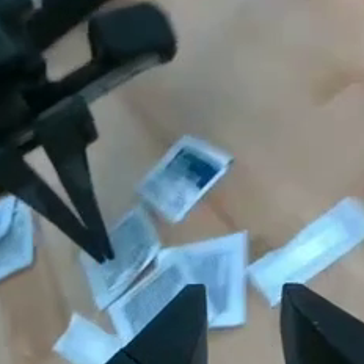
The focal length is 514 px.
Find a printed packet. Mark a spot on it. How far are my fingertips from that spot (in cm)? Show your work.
Where the fingertips would meet: at (256, 315), depth: about 10.9 cm
Printed packet: at (127, 276), depth: about 27.8 cm
Ahead = object depth - fingertip depth = 27.8 - 10.9 = 16.9 cm
Right of the fingertips: about -5.3 cm
Down from the fingertips: about 0.8 cm
Distance = sqrt(ahead^2 + right^2 + down^2) = sqrt(16.9^2 + (-5.3)^2 + 0.8^2) = 17.7 cm
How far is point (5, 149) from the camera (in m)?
0.246
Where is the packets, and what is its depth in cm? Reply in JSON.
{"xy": [225, 281], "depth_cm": 24.7}
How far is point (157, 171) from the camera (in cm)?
31.6
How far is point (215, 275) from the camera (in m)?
0.253
